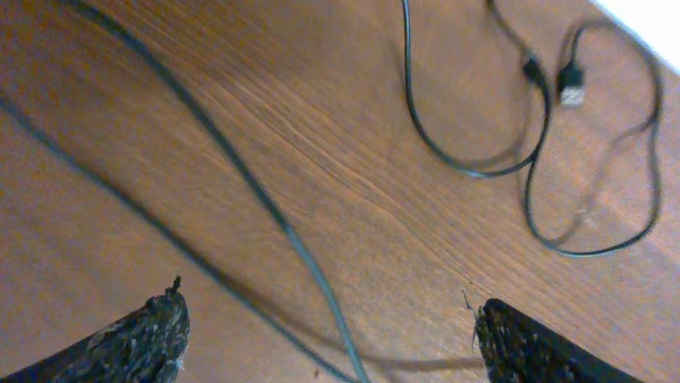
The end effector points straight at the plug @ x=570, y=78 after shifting 0.168 meters to the right and 0.037 meters up.
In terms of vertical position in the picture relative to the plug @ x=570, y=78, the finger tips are further down.
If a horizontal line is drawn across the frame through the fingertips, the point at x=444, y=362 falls below it.
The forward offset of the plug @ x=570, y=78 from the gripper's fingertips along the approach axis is 0.192 meters.
